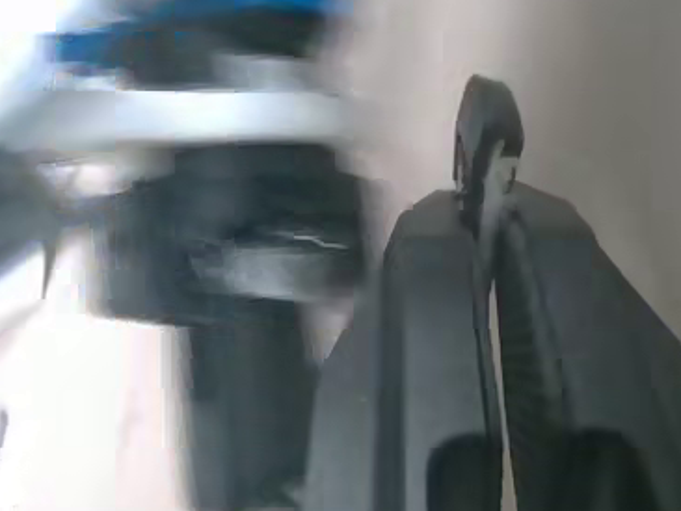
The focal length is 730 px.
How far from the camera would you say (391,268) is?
7.3cm

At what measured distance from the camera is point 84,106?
12.2 cm

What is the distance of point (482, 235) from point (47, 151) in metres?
0.08

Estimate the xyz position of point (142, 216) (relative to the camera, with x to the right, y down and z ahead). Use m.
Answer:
(-0.038, -0.008, 0.148)

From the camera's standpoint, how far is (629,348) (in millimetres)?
63

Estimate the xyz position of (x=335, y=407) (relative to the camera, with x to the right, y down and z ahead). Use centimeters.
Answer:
(0.0, 1.3, 6.4)

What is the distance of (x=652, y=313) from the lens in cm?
6.6

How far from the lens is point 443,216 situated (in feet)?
0.27

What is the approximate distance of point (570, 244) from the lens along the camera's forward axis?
0.07 metres

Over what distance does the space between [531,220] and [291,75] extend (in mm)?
85

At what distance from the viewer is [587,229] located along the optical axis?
0.248ft

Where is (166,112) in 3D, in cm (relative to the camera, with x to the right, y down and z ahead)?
(-3.1, -2.6, 13.3)

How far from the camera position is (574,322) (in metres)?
0.06

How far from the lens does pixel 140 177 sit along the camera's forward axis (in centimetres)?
14.4
